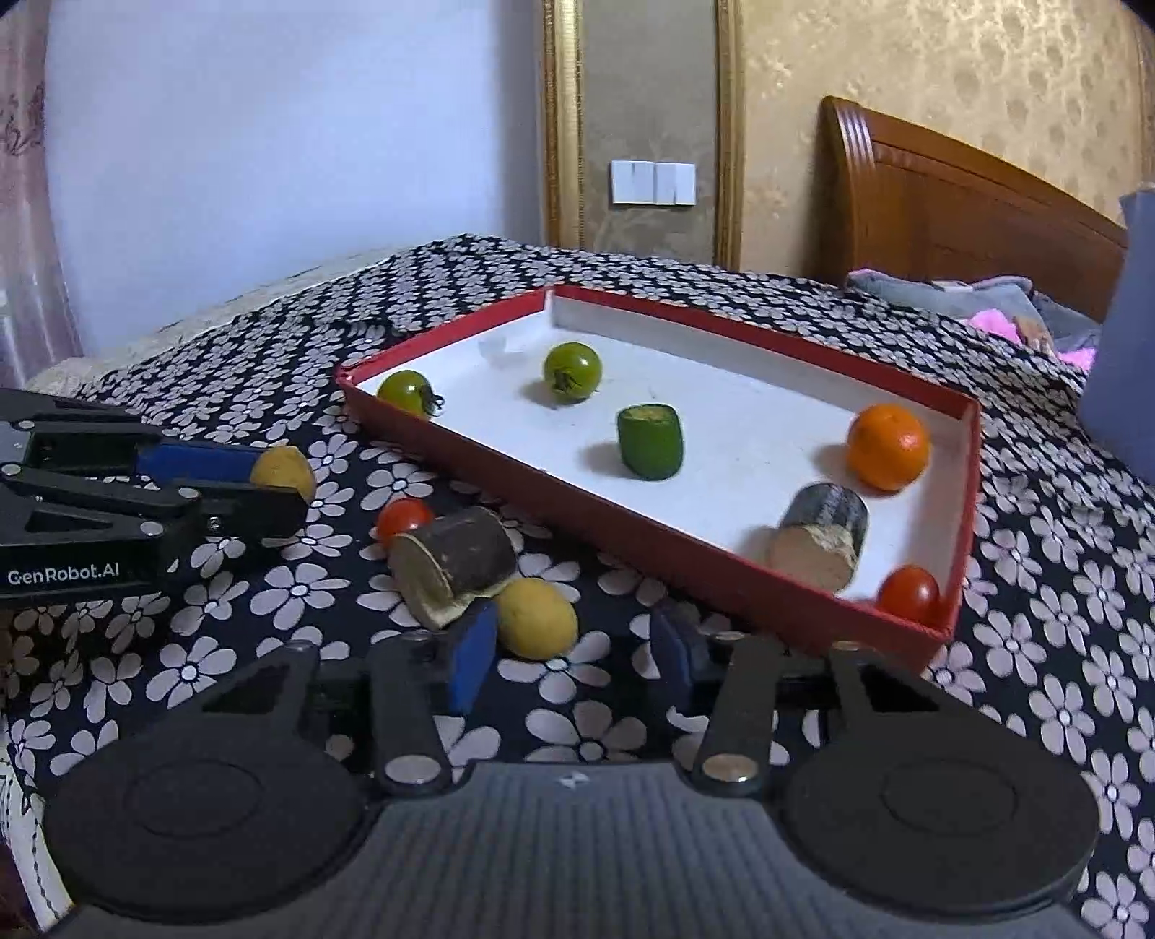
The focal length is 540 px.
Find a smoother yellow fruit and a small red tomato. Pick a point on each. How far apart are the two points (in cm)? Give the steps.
Smoother yellow fruit: at (535, 617), depth ≈ 16.3 cm
Small red tomato: at (908, 594), depth ≈ 15.3 cm
Difference across the image ≈ 12.4 cm
Depth difference = 16.3 − 15.3 = 1.0 cm
Total distance = √(difference across the image² + depth difference²) = √(12.4² + 1.0²) = 12.4 cm
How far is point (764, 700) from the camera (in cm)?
7.1
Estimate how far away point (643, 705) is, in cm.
15.3
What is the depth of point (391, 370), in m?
0.322
